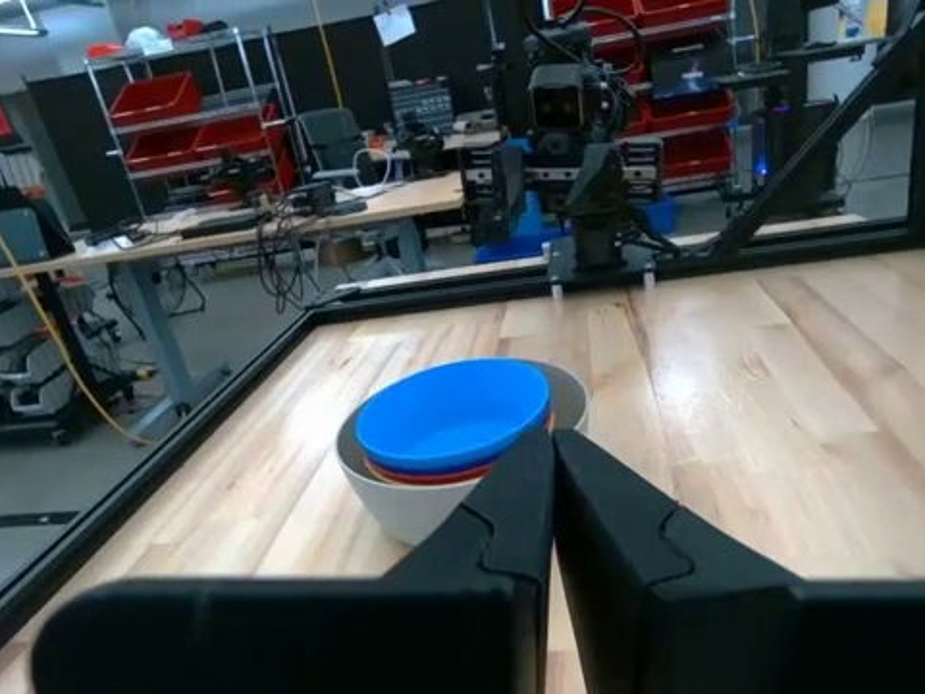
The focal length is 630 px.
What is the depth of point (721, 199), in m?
3.623
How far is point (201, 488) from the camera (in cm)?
46.7
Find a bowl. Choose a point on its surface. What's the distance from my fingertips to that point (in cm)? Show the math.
Where the fingertips would meet: at (554, 461), depth ≈ 11.0 cm
Bowl: at (434, 432), depth ≈ 40.8 cm
Forward = object depth − fingertip depth = 40.8 − 11.0 = 29.8 cm
Right of the fingertips ≈ -5.1 cm
Down from the fingertips ≈ 3.4 cm
Straight-line distance = √(forward² + right² + down²) = √(29.8² + (-5.1)² + 3.4²) = 30.4 cm
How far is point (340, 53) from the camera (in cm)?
415.4
